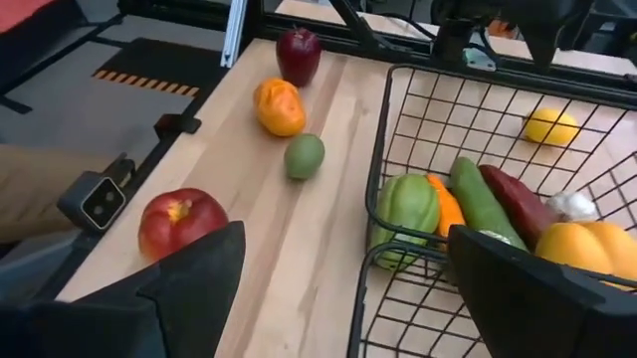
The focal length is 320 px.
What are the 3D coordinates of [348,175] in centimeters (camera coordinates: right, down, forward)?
(3.6, -0.7, 41.4)

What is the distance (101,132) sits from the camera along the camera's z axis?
5.163 feet

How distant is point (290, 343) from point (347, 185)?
0.192 m

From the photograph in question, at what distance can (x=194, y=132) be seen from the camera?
17.43 inches

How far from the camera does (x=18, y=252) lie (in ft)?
3.421

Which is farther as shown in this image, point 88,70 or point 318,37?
point 88,70

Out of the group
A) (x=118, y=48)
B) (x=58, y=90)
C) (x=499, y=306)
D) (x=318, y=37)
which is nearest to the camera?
(x=499, y=306)

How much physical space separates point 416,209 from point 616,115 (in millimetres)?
486

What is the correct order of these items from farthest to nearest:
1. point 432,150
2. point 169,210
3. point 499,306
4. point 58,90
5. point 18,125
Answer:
point 58,90 > point 18,125 > point 432,150 > point 169,210 > point 499,306

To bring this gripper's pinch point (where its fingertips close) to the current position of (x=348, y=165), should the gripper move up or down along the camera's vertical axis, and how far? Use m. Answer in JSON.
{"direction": "up", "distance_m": 0.039}

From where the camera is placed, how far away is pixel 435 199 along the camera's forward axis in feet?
1.085

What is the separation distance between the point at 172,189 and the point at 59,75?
6.799 feet

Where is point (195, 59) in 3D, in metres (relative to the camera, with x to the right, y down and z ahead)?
(-0.787, -0.766, 2.023)

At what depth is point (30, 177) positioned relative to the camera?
59.8cm

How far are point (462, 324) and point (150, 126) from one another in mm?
1695

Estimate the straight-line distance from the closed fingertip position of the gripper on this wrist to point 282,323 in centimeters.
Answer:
22.4

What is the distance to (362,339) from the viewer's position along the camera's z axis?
0.292 meters

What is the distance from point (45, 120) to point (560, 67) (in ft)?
6.830

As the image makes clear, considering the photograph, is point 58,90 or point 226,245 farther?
point 58,90

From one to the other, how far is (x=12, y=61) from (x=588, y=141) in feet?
8.598

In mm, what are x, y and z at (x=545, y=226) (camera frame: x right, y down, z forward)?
(240, 48, 342)

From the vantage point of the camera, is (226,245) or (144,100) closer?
(226,245)

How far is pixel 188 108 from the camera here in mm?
473

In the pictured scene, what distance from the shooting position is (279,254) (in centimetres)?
34.0

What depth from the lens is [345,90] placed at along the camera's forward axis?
528 mm

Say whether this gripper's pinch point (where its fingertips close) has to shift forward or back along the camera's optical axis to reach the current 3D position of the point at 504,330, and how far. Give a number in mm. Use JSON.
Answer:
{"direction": "back", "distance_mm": 29}

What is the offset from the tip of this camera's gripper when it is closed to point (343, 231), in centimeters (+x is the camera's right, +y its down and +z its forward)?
(1.5, 3.8, 25.4)
